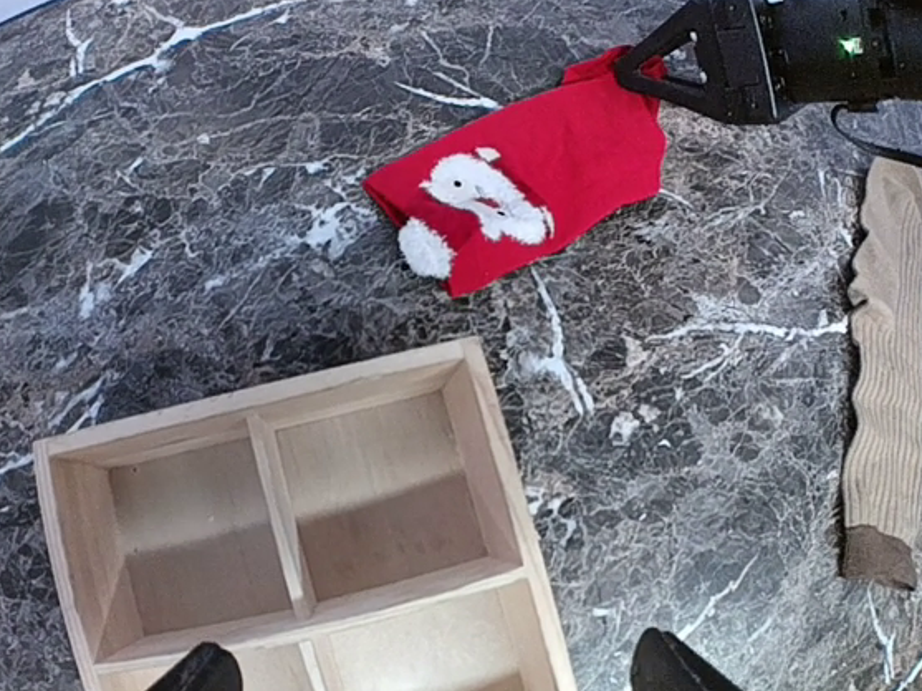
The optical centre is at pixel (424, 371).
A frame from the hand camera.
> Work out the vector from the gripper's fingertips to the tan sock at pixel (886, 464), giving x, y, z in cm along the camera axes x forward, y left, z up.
(16.6, -27.1, -0.3)
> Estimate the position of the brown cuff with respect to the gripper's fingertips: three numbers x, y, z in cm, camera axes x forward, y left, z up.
(14.4, -24.6, -5.0)
